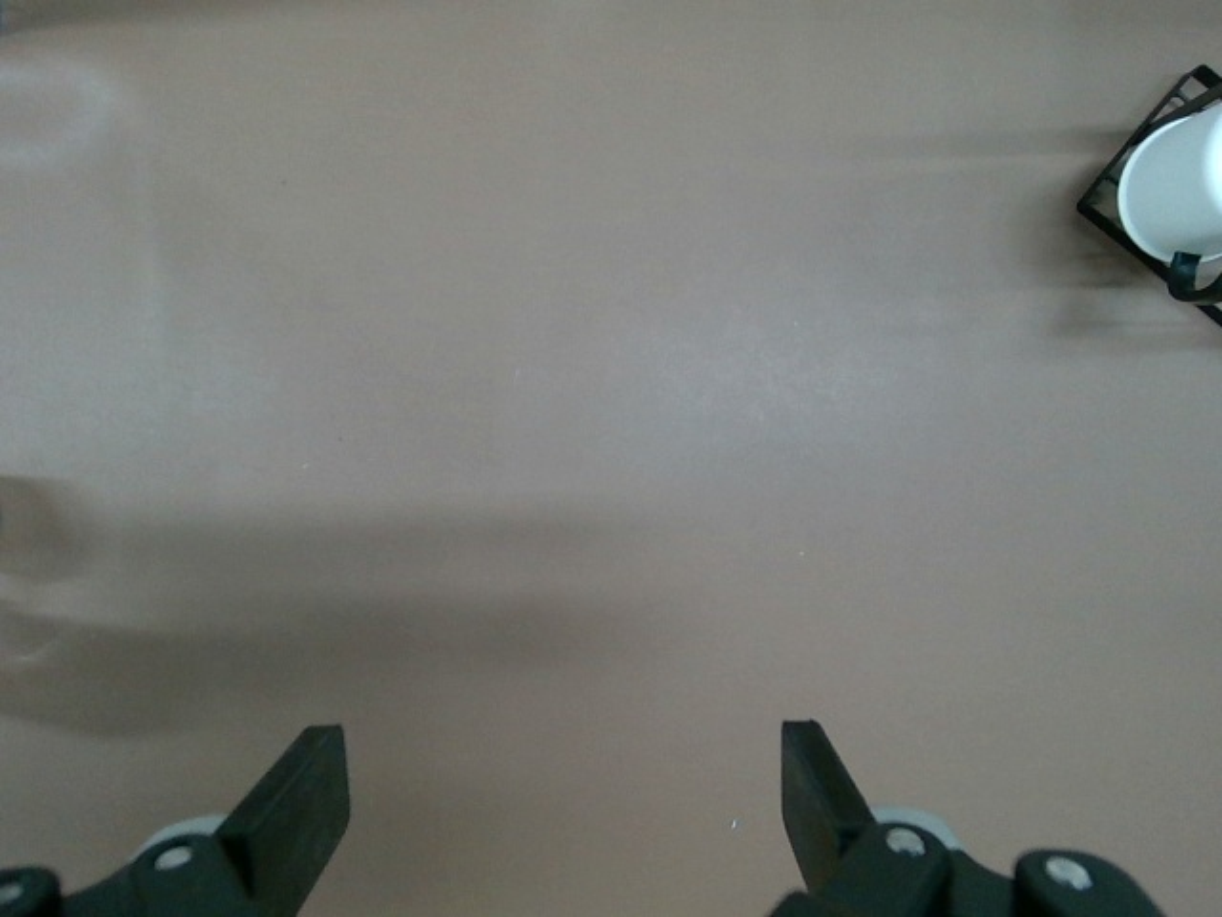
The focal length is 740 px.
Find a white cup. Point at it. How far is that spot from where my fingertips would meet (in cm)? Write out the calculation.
Where the fingertips would meet: at (567, 730), depth: about 16.4 cm
White cup: at (1173, 170), depth: about 44.7 cm
Ahead = object depth - fingertip depth = 44.7 - 16.4 = 28.3 cm
Right of the fingertips: about 35.1 cm
Down from the fingertips: about -23.7 cm
Straight-line distance = sqrt(ahead^2 + right^2 + down^2) = sqrt(28.3^2 + 35.1^2 + (-23.7)^2) = 50.9 cm
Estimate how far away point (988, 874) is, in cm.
10.5
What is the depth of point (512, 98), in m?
0.575
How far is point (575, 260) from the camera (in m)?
0.577
